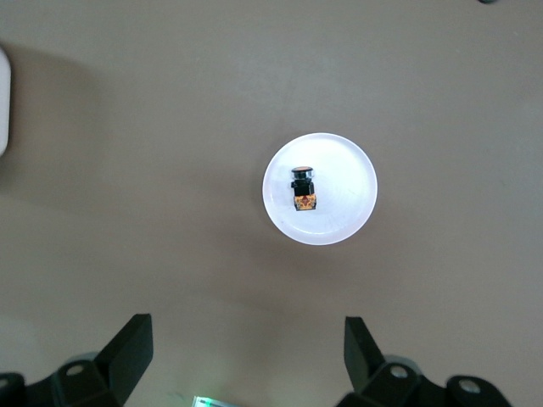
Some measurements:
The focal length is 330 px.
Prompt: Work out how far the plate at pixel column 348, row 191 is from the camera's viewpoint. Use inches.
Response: 21.4 in.

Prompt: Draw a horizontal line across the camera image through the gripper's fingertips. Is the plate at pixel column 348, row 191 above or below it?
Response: Above.

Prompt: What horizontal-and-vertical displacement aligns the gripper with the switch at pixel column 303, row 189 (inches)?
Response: 2.4 in to the right / 1.7 in up.

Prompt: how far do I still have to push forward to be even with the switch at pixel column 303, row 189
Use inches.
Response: 14.4 in.

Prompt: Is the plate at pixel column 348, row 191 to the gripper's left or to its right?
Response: Right.

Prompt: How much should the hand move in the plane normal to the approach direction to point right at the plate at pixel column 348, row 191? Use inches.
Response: 5.4 in to the right / 1.5 in up.

